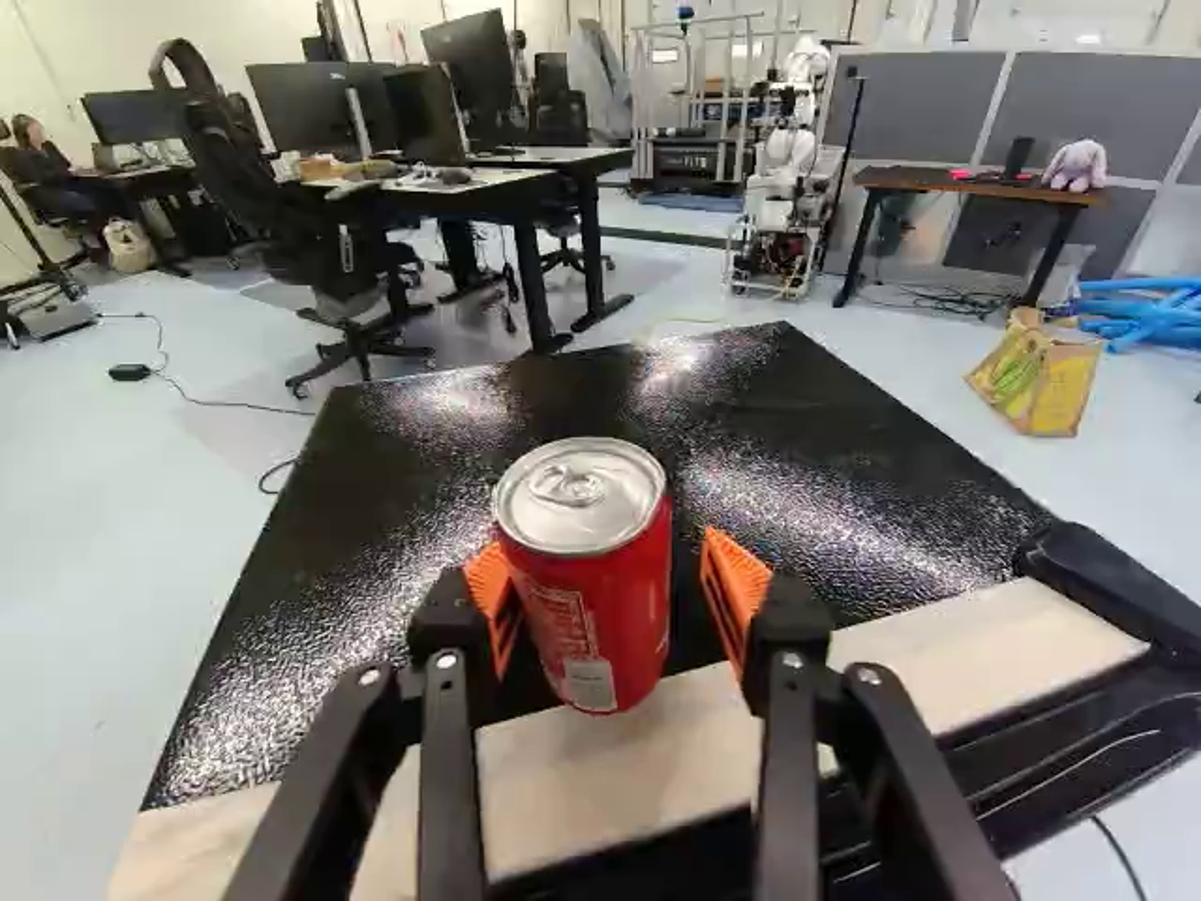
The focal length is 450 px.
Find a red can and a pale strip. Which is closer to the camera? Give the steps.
Red can: pixel (610, 629), depth ~ 14.7 cm
Pale strip: pixel (959, 667), depth ~ 19.6 cm
Depths: 14.7 < 19.6
Closer: red can
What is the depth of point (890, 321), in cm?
245.4
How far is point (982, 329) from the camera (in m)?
2.36
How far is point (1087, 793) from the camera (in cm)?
17.5
